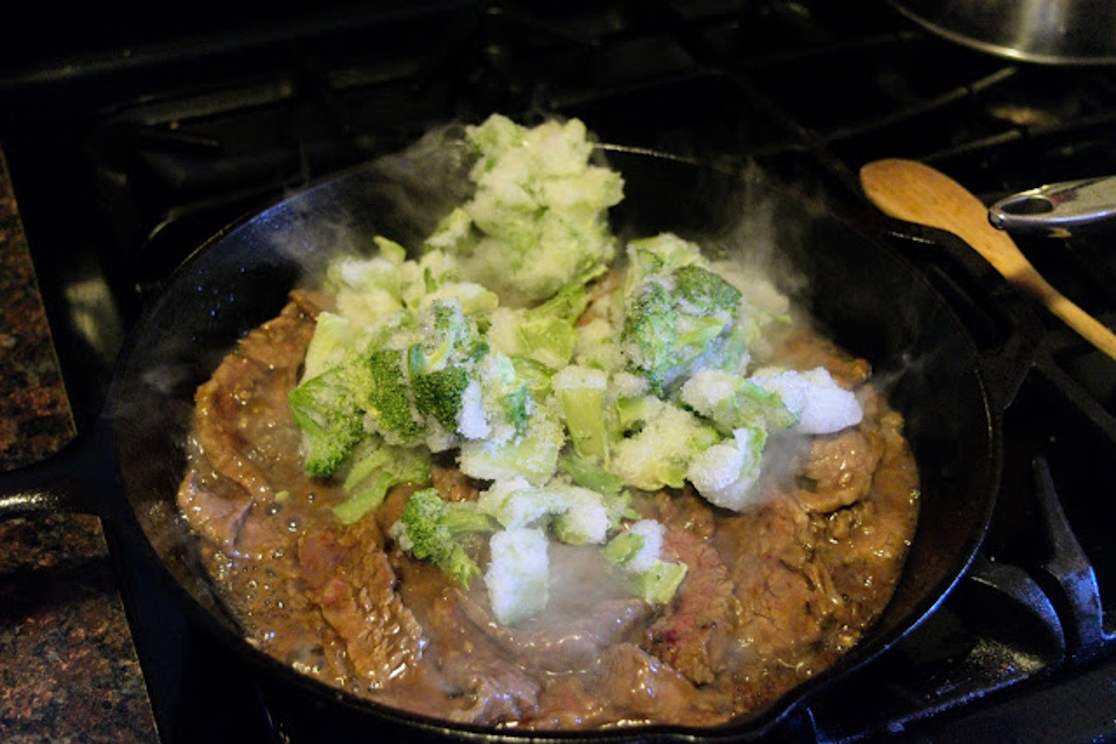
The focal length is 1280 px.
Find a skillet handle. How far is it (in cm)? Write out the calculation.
Pixel: (977, 305)
Edges: (897, 220), (1026, 375)
Span in pixels = √((1026 − 897)² + (375 − 220)²) = 202 px
Physical span ≈ 7.0 cm
Distance from the camera = focal length × physical span / span in pixels = 1280 × 7.0 / 202 = 44.4 cm
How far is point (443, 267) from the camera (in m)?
0.49
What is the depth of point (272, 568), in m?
0.42
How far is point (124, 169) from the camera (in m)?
0.51
